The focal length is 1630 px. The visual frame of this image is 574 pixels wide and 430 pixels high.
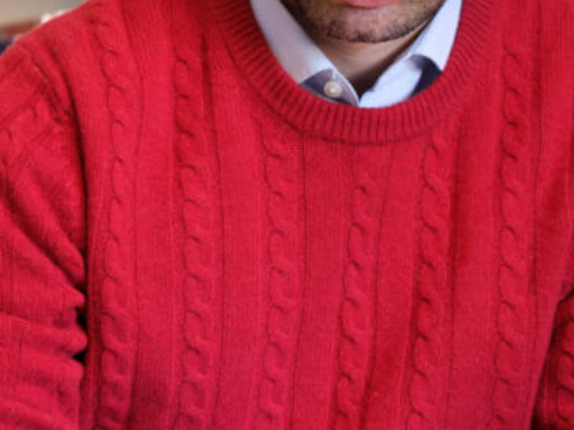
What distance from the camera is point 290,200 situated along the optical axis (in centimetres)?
114

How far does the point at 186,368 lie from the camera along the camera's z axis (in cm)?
110

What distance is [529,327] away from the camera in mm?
1158

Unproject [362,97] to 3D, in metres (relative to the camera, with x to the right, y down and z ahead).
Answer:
(0.05, -0.08, 1.18)

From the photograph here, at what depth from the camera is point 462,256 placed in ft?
3.80

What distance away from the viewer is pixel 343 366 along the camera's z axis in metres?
1.14

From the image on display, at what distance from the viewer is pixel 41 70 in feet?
3.68

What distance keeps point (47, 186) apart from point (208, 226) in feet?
0.38

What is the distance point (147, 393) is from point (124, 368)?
0.09 feet

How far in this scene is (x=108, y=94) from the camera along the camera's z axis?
3.67ft

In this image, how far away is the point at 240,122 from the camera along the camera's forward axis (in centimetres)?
114

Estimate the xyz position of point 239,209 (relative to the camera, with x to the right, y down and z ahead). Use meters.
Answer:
(-0.03, 0.00, 1.13)

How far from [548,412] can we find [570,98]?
0.23 m

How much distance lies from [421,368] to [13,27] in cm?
90

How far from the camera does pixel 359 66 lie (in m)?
1.20

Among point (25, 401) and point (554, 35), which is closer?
point (25, 401)

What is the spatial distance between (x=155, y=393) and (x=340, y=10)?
284mm

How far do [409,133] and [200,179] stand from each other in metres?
0.15

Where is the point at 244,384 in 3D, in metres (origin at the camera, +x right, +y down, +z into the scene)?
(-0.03, 0.12, 1.12)
